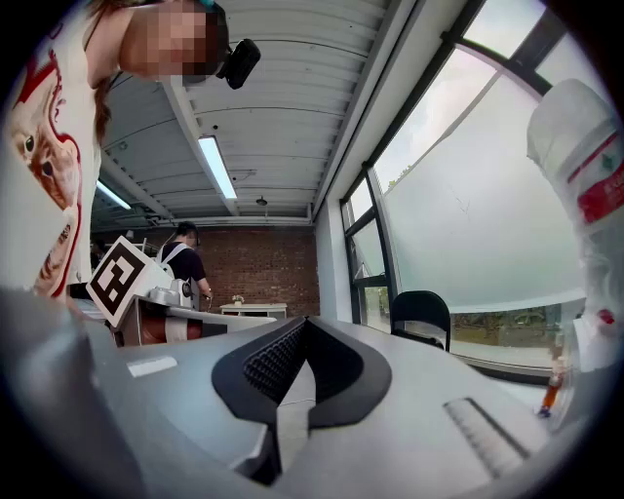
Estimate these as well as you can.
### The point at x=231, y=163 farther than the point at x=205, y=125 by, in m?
Approximately 0.66m

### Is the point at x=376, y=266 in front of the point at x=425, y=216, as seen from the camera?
Nope

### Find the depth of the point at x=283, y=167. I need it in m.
Approximately 2.09m

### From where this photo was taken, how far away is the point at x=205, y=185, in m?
Approximately 2.23m

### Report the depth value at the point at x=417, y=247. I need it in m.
Approximately 1.10m

